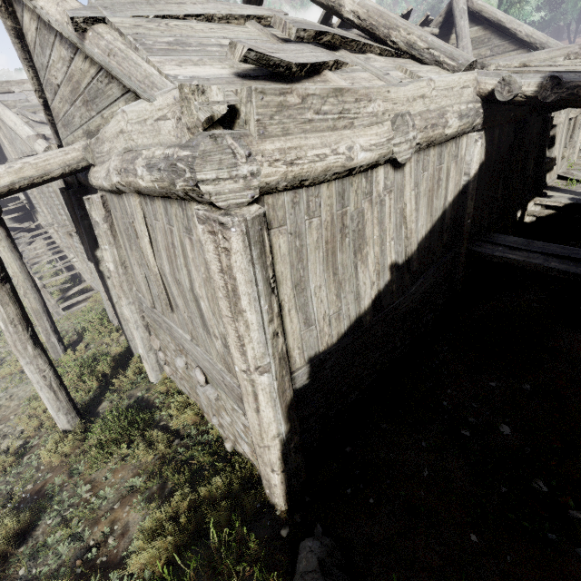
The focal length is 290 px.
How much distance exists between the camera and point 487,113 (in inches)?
190

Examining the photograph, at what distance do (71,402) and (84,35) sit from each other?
21.8ft

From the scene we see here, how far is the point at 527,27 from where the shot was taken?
9.91 metres

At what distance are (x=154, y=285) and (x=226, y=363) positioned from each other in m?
2.18

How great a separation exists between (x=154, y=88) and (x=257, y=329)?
224 cm

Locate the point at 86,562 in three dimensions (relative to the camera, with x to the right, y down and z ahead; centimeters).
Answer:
(-263, 351, 375)

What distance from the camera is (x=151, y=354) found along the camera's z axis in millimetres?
6984

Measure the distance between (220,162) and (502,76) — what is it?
15.5 feet

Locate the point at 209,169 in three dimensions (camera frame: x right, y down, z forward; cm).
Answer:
(-61, -91, 219)

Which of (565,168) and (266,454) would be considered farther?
(565,168)

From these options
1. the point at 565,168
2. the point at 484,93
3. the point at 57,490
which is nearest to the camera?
the point at 484,93

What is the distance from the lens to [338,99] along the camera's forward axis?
9.48 feet

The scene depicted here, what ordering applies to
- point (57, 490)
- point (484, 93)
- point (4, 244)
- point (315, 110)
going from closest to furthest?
point (315, 110), point (484, 93), point (57, 490), point (4, 244)

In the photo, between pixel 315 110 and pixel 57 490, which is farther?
pixel 57 490

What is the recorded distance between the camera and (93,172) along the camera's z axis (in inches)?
209

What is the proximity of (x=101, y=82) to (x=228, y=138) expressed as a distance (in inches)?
95.5

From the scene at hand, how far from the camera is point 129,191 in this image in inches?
147

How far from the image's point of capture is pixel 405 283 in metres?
4.66

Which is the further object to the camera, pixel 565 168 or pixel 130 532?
pixel 565 168

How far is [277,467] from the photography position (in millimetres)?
3270

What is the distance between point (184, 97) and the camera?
2219 millimetres

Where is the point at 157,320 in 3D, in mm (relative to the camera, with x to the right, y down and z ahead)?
(-2525, 577, 5516)

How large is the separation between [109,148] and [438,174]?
4.89 meters
